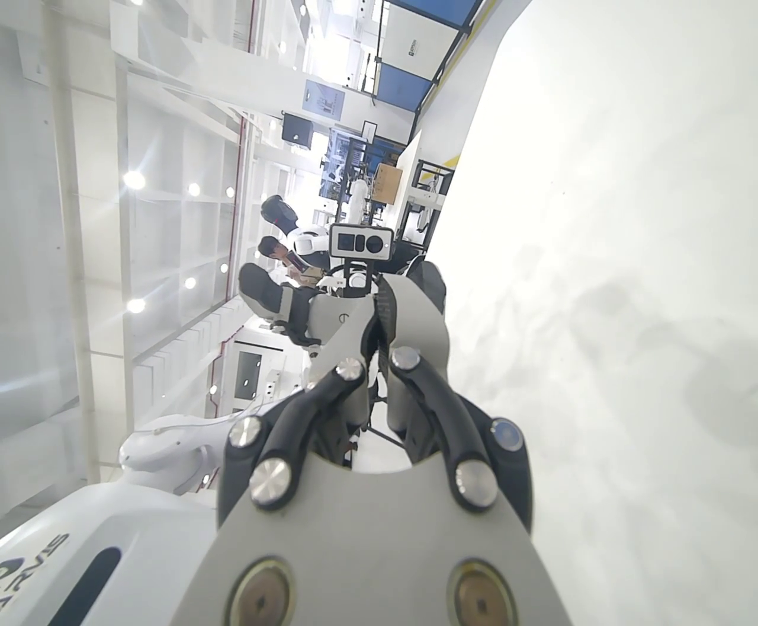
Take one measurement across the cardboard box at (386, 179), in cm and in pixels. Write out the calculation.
Real size ≈ 23.0 cm
Endpoints: (381, 202), (390, 166)
Size in the image = √((390 − 381)² + (202 − 166)²) = 37 px
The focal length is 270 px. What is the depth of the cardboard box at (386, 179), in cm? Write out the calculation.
Distance from the camera = focal length × real size ÷ size in the image = 270 × 23.0 ÷ 37 = 167.8 cm
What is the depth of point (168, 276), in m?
3.965
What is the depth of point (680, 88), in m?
0.176
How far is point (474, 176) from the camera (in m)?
0.484
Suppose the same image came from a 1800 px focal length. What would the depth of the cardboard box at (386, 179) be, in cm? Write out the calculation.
Distance from the camera = focal length × real size ÷ size in the image = 1800 × 23.0 ÷ 37 = 1118.9 cm
